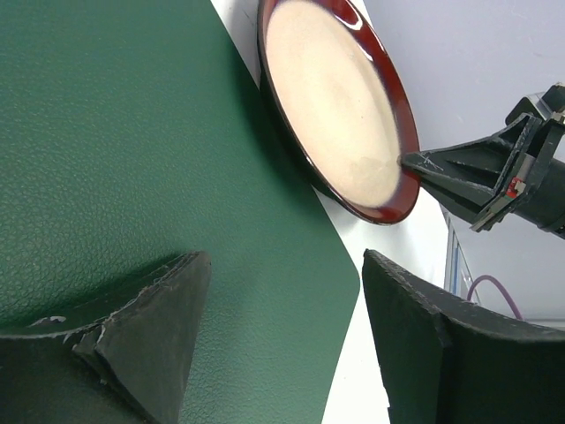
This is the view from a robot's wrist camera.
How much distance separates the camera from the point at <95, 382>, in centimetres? 6.4 cm.
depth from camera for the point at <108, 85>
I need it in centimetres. 13.6 cm.
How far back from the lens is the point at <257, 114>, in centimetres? 21.2 cm.
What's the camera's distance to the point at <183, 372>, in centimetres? 11.6 cm.
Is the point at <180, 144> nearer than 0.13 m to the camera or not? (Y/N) N.
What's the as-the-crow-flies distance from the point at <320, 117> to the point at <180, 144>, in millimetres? 130 mm.
